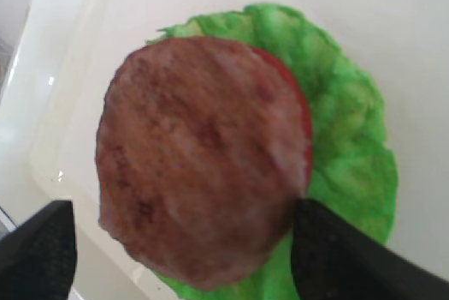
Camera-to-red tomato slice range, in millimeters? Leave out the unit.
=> 140
